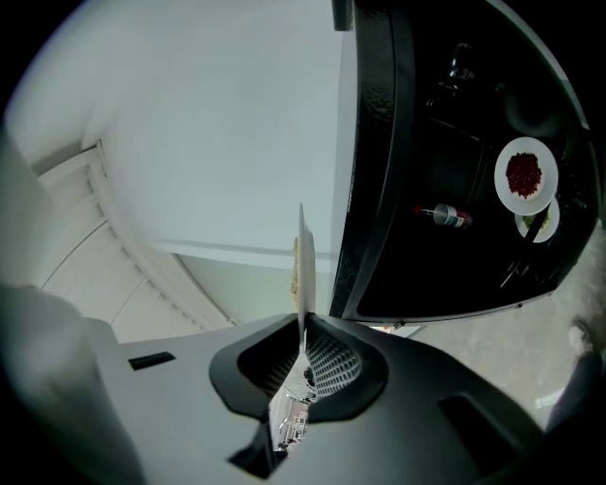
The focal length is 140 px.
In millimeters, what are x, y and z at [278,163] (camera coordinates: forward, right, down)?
(407, -79, -246)

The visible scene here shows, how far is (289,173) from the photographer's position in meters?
0.42

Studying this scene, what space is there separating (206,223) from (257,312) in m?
1.28

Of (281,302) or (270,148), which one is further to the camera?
(281,302)

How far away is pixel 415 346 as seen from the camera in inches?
1.86

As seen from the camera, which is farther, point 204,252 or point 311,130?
point 204,252

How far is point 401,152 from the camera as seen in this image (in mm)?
63

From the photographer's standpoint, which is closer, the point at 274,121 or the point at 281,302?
the point at 274,121

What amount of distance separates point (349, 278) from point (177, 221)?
0.92m

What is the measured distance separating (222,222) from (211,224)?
2.85 inches

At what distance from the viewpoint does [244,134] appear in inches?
14.13

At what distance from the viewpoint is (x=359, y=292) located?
0.447 ft

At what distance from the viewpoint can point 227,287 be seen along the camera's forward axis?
126.8 cm

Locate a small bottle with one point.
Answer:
(445, 217)

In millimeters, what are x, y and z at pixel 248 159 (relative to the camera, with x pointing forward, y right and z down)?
(409, -180, -270)

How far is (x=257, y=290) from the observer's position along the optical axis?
1.17 meters

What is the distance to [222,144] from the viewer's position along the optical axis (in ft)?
1.25

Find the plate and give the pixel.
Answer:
[301,265]

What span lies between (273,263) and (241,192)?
0.36 m
